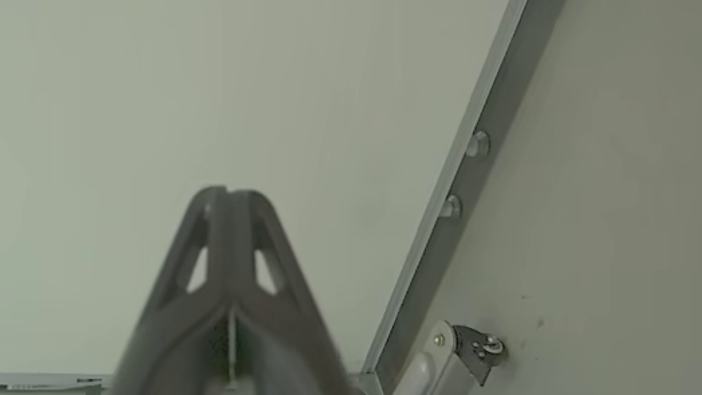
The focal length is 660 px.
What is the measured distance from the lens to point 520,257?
830mm

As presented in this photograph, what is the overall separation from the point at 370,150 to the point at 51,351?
49.4 centimetres

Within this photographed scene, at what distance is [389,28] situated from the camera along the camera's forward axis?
704mm

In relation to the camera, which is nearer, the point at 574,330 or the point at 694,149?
the point at 694,149

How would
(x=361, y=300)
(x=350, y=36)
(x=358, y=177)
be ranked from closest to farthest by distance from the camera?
(x=350, y=36) → (x=358, y=177) → (x=361, y=300)

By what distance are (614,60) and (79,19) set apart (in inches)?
20.83

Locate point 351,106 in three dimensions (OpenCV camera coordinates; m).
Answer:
(0.000, -0.102, 0.748)

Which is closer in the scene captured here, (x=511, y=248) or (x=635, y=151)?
(x=635, y=151)

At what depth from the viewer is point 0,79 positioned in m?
0.60

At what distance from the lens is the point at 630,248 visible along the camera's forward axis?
68.0 centimetres

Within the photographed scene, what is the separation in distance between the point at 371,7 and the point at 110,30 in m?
0.27

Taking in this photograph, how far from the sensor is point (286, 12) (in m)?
0.66

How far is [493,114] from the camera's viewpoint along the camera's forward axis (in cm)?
88.6

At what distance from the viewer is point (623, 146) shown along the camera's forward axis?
693 mm

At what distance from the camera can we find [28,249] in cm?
72.8

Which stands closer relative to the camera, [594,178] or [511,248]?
[594,178]

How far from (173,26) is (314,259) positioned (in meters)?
0.37

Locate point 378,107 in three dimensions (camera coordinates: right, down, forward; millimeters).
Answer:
(29, -102, 760)

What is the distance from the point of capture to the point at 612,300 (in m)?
0.70

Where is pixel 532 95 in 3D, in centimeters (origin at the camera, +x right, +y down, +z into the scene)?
(20.6, -12.0, 81.8)

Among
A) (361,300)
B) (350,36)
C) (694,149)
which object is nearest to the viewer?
(694,149)

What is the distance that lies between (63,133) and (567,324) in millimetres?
567

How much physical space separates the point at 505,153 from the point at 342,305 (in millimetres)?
295
